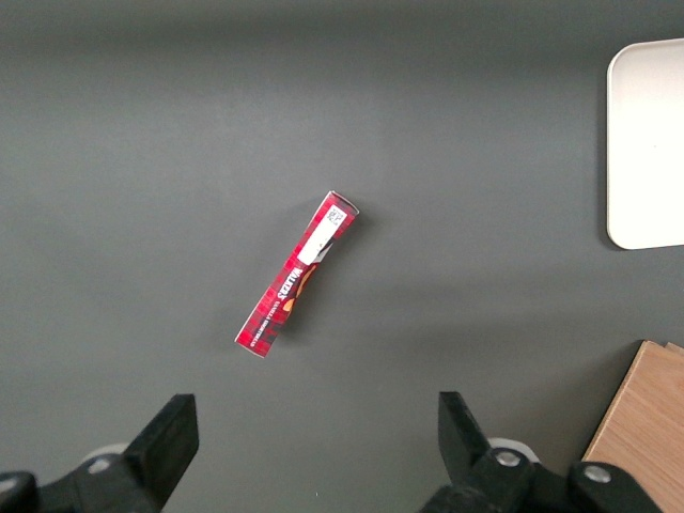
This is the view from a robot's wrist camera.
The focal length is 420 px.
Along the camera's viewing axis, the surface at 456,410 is 124 mm out.
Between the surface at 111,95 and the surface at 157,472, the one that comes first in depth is the surface at 157,472.
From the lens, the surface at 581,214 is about 556 mm away.
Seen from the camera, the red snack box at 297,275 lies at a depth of 495 mm.
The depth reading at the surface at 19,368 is 582 mm.
